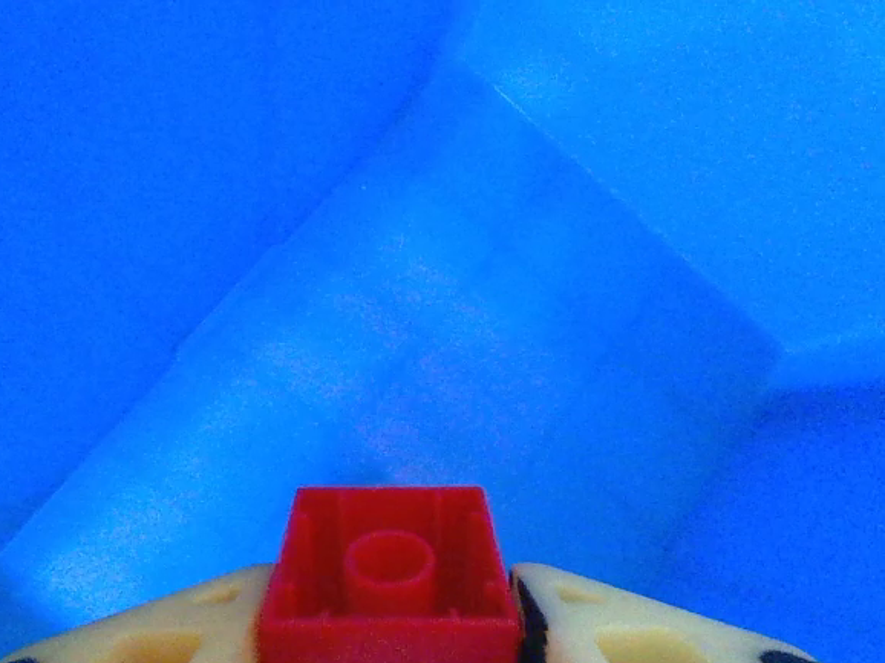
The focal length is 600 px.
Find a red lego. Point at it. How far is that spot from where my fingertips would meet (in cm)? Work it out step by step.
Where the fingertips would meet: pixel (397, 596), depth ≈ 9.3 cm
Red lego: pixel (389, 628), depth ≈ 7.2 cm
Forward = object depth - fingertip depth = 7.2 - 9.3 = -2.1 cm
Right of the fingertips ≈ -0.1 cm
Down from the fingertips ≈ -0.4 cm
Distance = √(forward² + right² + down²) = √((-2.1)² + (-0.1)² + (-0.4)²) = 2.1 cm
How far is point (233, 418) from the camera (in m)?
0.140
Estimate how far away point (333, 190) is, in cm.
15.1
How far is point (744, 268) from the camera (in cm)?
15.6
